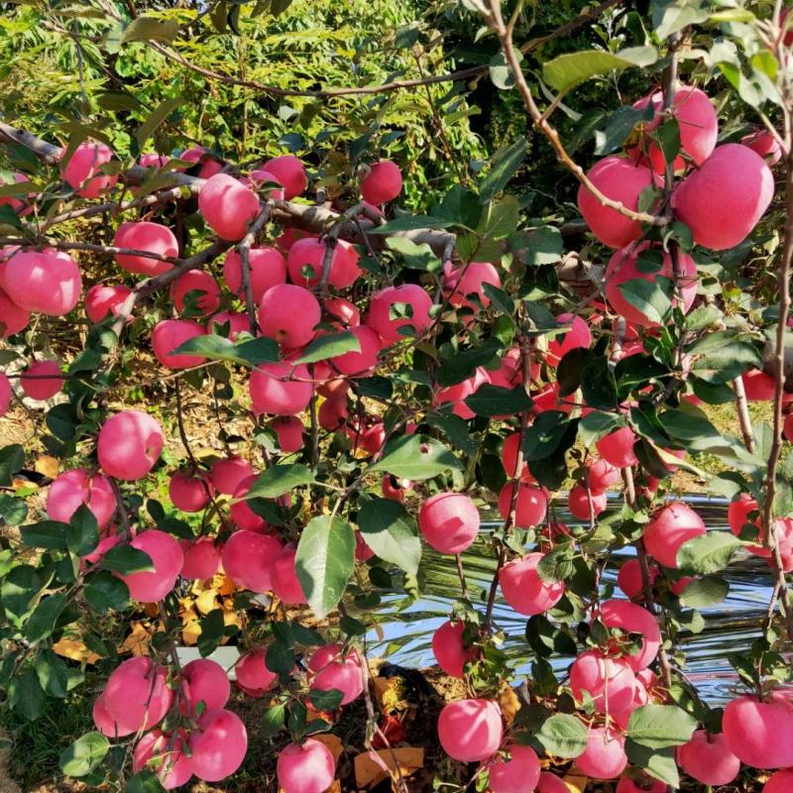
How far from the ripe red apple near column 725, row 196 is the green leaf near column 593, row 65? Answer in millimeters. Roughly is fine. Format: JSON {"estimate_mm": 179}
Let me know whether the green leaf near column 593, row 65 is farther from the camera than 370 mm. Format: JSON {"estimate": true}
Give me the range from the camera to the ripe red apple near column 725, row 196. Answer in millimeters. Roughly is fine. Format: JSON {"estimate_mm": 916}
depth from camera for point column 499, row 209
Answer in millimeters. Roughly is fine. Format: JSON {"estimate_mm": 1008}
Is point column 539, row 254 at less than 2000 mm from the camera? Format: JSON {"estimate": true}
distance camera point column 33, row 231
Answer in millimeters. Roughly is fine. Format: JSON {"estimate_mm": 1164}
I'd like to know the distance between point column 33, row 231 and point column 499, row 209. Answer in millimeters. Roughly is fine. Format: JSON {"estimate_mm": 476}
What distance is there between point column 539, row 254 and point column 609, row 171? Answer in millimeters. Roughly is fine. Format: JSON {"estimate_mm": 126}
